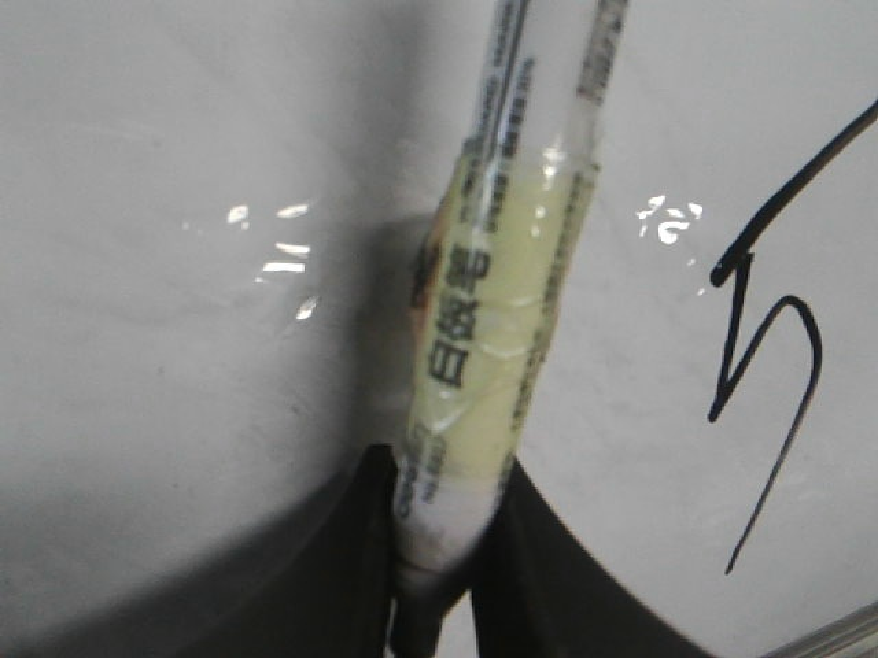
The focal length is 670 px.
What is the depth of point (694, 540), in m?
0.17
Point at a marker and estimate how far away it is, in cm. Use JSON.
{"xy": [513, 206], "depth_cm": 7.8}
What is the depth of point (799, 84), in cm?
15.2
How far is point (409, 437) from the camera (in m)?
0.09
